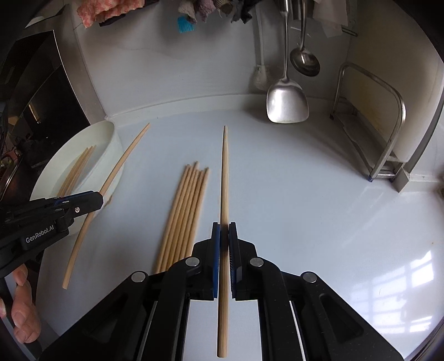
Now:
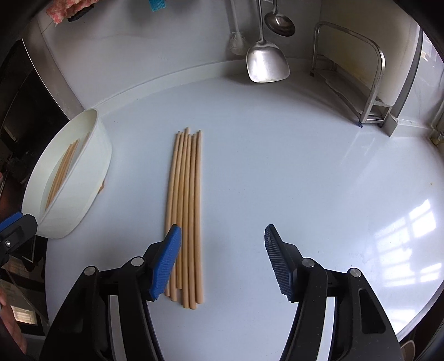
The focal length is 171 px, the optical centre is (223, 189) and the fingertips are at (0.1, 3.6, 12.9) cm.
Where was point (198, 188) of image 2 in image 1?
[194, 228]
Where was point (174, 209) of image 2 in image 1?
[169, 242]
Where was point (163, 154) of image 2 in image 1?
[169, 184]
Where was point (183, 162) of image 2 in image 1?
[186, 197]
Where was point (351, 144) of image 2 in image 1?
[358, 198]
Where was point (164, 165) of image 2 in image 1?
[169, 196]
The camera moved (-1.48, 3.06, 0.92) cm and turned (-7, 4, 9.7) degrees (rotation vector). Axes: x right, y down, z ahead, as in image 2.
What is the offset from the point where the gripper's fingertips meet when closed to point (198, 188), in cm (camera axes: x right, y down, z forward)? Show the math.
Match in image 1: (194, 228)
Lens distortion: small
Corrected for the turn = (194, 228) rotated by (7, -4, -9.7) degrees = (188, 212)
Parallax in y = 212 − 188 = 24 px
Pixels from centre = 212 − 189 = 23 px
Depth = (focal length × move down − pixels from centre × move ahead) ÷ parallax = (171 × 3.06 − 23 × 0.92) ÷ 24 = (523.26 − 21.16) ÷ 24 = 502.1 ÷ 24 = 20.9 cm
Right of the camera = (x − centre x) × depth ÷ focal length = (198 − 223) × 20.9 ÷ 171 = -3.1 cm
Down from the camera = (y − centre y) × depth ÷ focal length = (188 − 189) × 20.9 ÷ 171 = -0.1 cm
Offset = (right, down, depth) − fingertips = (-3.1, -0.1, 20.9) − (0.1, 3.6, 12.9) = (-3.2, -3.7, 8.0) cm
Would closing now pinch that exact spot? no
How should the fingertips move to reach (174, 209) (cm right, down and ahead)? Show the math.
Match in image 1: (169, 242)
Lens distortion: too large to triangulate
Estimated depth ≈ 19.7 cm
Right of the camera ≈ -5.8 cm
Down from the camera ≈ 2.3 cm
Offset = (right, down, depth) − fingertips = (-5.8, 2.3, 19.7) − (0.1, 3.6, 12.9) = (-5.9, -1.3, 6.8) cm
Would closing now pinch that exact spot? no
